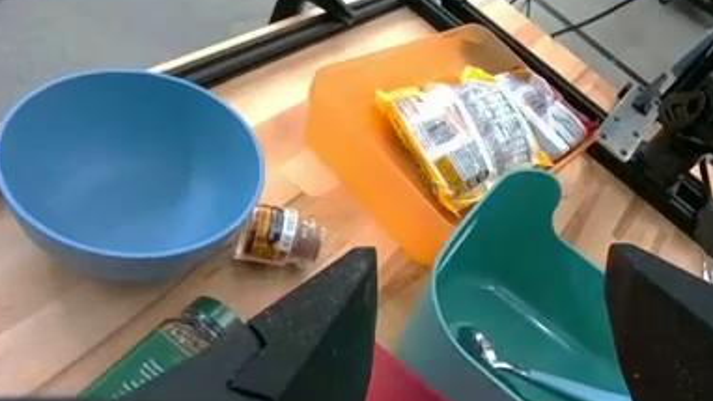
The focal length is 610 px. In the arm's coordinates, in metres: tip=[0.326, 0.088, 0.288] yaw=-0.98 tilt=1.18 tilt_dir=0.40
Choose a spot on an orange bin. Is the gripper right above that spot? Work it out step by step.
Orange bin: at (353, 140)
Spot straight below the gripper: below the image
Gap right in the image ≈ 0.028 m
Gap up in the image ≈ 0.300 m
Image right, in the arm's axes = (cos(yaw), sin(yaw)) = (cos(-0.98), sin(-0.98)) = (0.557, -0.830)
Image up, in the arm's axes = (-sin(yaw), cos(yaw)) = (0.830, 0.557)
Move = gap right × image right + gap up × image up = 0.028 × (0.557, -0.830) + 0.300 × (0.830, 0.557) = (0.265, 0.144) m
Goal = tip + move = (0.326, 0.088) + (0.265, 0.144) = (0.591, 0.232) m
Length of the move = √(0.265² + 0.144²) = 0.302 m
Lined up (within 0.02 m)? 0.302 ≥ 0.02, so no
